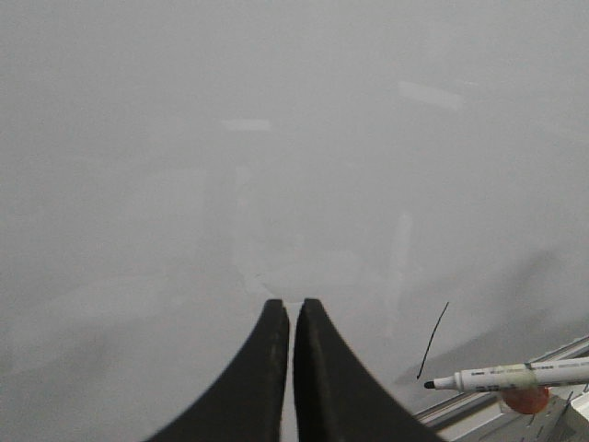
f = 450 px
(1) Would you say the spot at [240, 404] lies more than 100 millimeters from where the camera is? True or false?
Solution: false
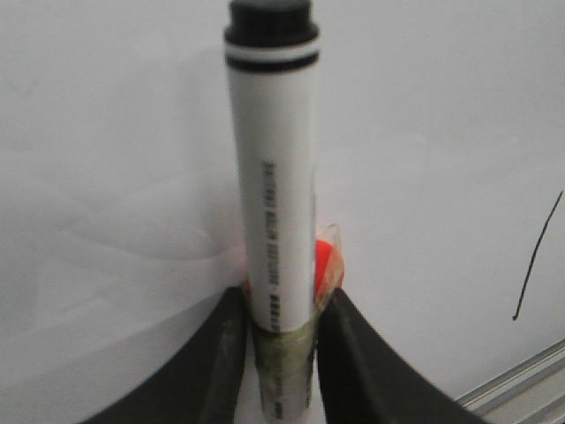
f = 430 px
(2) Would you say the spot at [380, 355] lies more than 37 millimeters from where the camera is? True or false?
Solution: true
